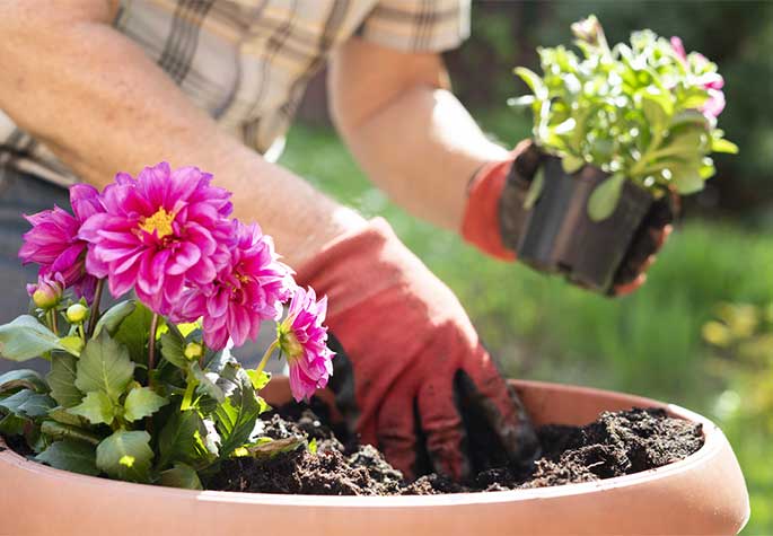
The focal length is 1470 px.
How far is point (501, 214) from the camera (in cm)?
131.3
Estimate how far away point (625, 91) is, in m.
1.165
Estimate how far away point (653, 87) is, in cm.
113.0
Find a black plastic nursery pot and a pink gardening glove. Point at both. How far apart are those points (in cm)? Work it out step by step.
Black plastic nursery pot: pixel (576, 228), depth ≈ 124.9 cm
Pink gardening glove: pixel (412, 361), depth ≈ 104.2 cm
Offset across the image ≈ 17.4 cm
Depth offset = 124.9 - 104.2 = 20.7 cm
Total distance = sqrt(offset across the image^2 + depth offset^2) = sqrt(17.4^2 + 20.7^2) = 27.0 cm
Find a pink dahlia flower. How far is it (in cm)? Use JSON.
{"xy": [159, 234], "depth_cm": 81.6}
